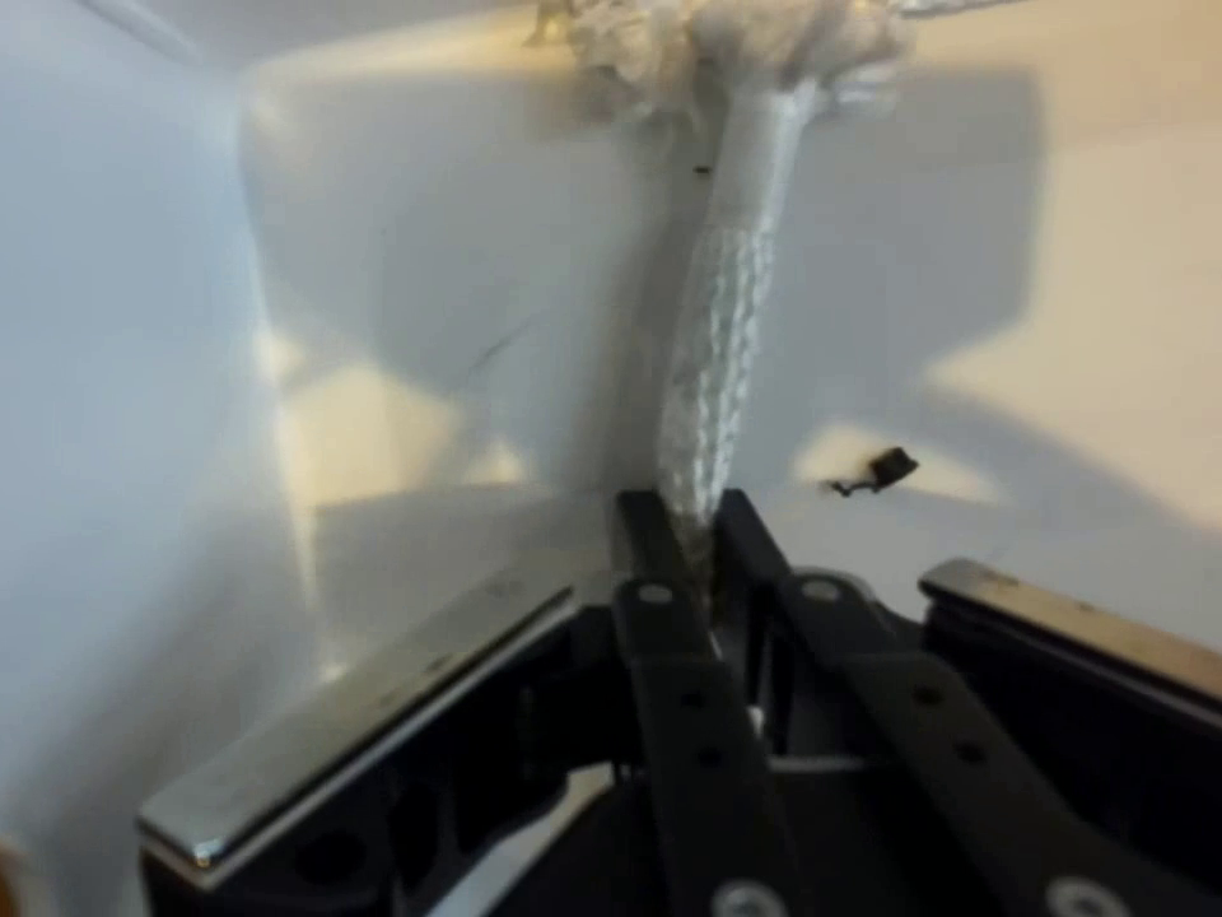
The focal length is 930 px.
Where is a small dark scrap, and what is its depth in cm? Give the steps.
Position in the image: (892, 468)
Edges: (838, 494), (910, 456)
Size in pixels = √((910 - 838)² + (494 - 456)²) = 81 px
Physical size ≈ 1.5 cm
Distance = focal length · physical size / size in pixels = 930 · 1.5 / 81 = 17.2 cm
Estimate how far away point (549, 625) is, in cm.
12.2
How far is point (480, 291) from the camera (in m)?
0.169
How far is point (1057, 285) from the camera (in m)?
0.169
